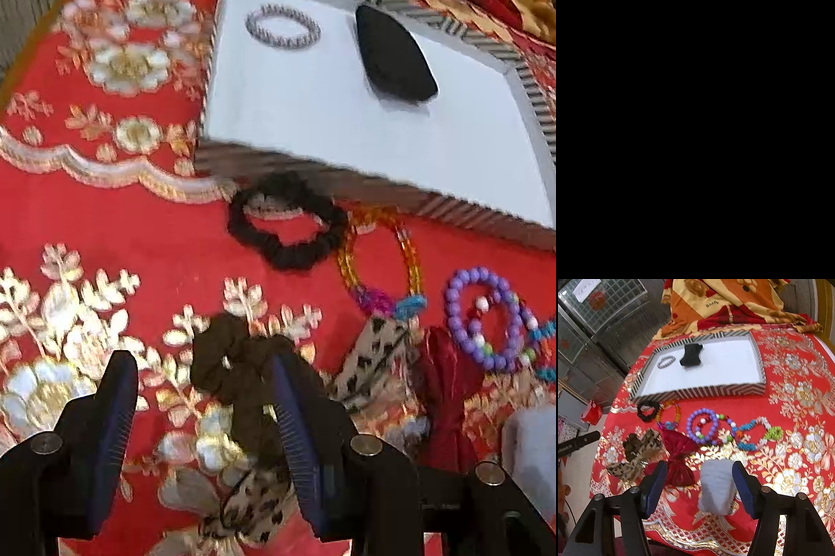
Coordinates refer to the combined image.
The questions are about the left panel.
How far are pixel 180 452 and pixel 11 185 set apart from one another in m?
0.182

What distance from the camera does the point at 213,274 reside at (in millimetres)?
238

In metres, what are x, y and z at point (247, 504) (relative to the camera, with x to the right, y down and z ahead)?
(-0.009, 0.095, 0.163)

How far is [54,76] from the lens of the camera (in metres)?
0.243

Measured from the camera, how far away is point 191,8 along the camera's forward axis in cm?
31.0

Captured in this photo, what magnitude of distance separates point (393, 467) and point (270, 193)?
19.9 centimetres

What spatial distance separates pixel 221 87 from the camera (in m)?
0.281

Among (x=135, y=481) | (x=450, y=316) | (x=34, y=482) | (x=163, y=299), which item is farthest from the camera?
(x=450, y=316)

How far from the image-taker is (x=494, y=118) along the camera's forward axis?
36.4cm

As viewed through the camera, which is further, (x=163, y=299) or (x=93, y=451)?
(x=163, y=299)

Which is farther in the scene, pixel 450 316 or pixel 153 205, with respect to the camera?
pixel 450 316

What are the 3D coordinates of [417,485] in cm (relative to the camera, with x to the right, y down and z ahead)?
(2.8, 3.9, 7.1)

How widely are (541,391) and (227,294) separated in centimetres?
25.4

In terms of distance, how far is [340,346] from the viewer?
0.245 metres

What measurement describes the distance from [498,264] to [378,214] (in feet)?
0.374

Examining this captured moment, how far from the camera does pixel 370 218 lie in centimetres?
27.6

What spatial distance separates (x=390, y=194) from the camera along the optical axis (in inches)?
10.27

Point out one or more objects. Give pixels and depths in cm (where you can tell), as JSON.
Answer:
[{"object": "black scrunchie", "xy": [285, 228], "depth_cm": 26.0}, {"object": "black hair clip", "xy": [393, 55], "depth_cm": 30.5}, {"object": "purple bead bracelet", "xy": [482, 318]}, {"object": "silver bracelet", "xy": [281, 28]}, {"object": "amber bead necklace", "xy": [379, 258]}, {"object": "leopard-print bow", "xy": [246, 421], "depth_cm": 19.9}]
